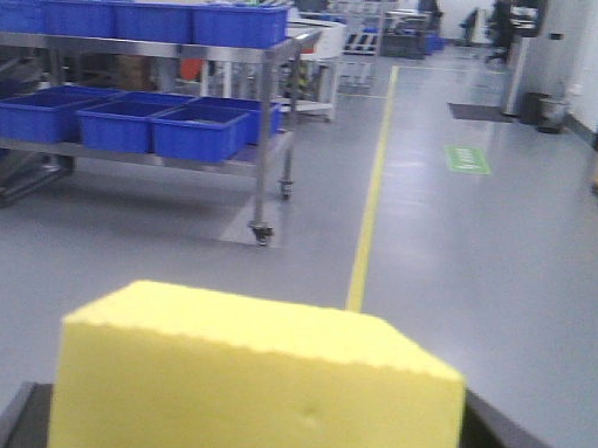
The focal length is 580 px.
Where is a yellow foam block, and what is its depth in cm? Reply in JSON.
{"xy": [249, 426], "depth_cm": 7.7}
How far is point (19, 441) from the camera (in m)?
0.091
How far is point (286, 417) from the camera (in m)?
0.077
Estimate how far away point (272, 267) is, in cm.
251.8
